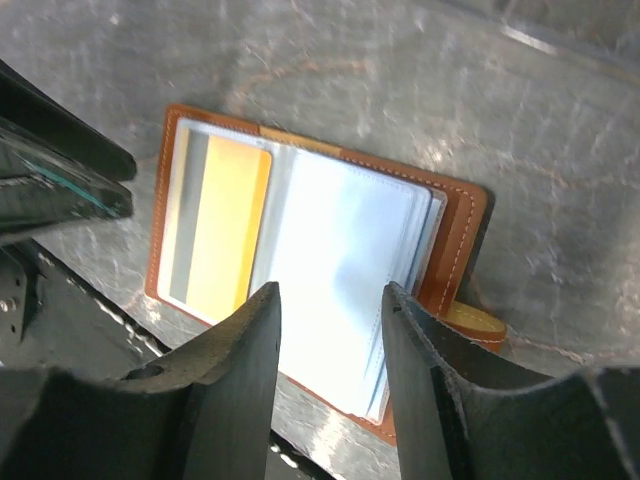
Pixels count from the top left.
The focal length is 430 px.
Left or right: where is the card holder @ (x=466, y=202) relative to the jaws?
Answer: right
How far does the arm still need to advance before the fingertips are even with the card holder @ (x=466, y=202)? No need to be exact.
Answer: approximately 1 inch
